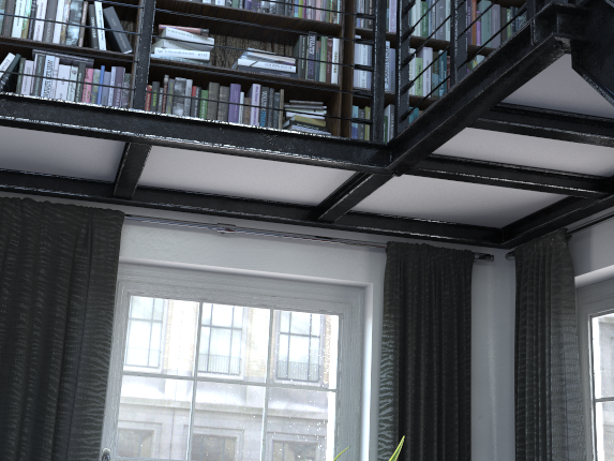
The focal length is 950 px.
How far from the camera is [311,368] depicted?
4.25 m

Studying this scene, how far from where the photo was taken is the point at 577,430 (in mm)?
3677

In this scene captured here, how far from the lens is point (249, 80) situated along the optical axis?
4.09 meters

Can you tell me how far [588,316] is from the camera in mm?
4010

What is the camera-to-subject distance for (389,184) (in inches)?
150

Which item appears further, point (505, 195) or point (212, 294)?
point (212, 294)

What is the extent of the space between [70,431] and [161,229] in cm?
92

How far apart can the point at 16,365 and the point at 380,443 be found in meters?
1.53

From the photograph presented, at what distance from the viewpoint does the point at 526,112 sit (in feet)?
9.64

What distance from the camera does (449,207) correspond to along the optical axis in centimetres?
410

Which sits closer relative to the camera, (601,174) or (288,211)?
(601,174)

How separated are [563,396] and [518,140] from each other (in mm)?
1088

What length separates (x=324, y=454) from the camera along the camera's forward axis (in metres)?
4.19

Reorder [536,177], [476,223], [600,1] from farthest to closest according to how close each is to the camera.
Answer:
[476,223] → [536,177] → [600,1]

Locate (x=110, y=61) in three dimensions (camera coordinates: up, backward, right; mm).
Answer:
(713, -3945, -829)

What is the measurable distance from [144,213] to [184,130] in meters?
0.93

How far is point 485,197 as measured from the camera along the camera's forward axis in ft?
12.9

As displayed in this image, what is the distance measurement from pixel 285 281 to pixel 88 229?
930 mm

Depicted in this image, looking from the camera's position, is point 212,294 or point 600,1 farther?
point 212,294

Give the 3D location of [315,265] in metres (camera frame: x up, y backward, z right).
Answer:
(-0.15, -4.21, 0.04)

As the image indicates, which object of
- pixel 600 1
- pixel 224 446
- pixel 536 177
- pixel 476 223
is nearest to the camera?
pixel 600 1

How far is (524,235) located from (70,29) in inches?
83.8

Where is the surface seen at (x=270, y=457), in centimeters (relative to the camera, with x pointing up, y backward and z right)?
(-97, -412, -16)
